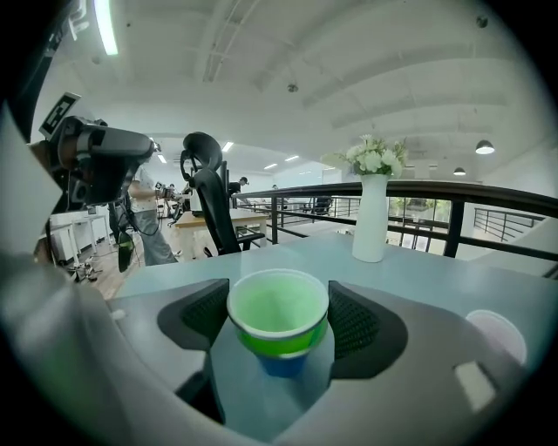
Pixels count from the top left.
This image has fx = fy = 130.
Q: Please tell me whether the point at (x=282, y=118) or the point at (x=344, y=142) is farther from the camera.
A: The point at (x=344, y=142).
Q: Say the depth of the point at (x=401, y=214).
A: Maybe 4.83 m.
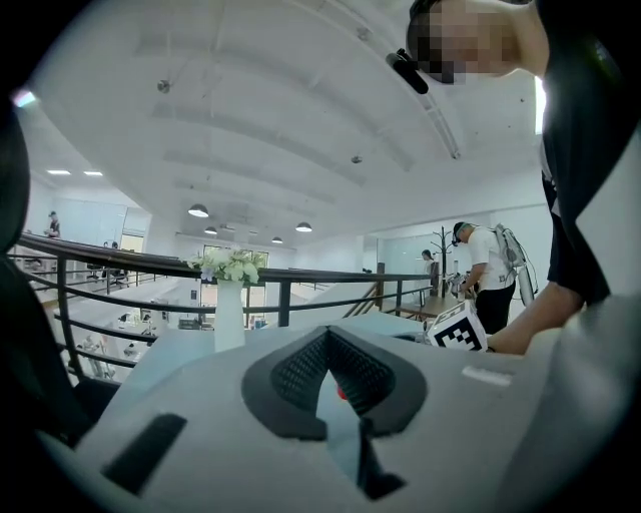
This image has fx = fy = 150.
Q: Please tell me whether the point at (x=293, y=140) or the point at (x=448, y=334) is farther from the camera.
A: The point at (x=293, y=140).
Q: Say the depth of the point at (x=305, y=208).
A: Maybe 5.50 m.
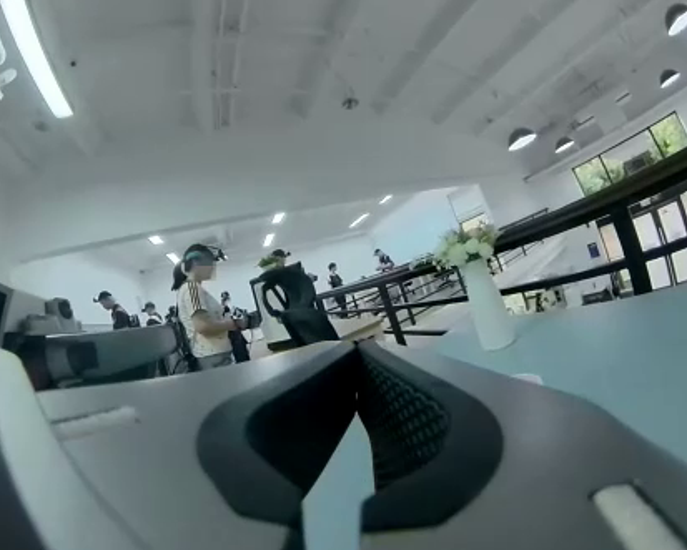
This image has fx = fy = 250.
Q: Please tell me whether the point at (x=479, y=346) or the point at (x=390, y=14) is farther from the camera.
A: The point at (x=390, y=14).
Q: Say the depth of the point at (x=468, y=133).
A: Maybe 4.48 m.
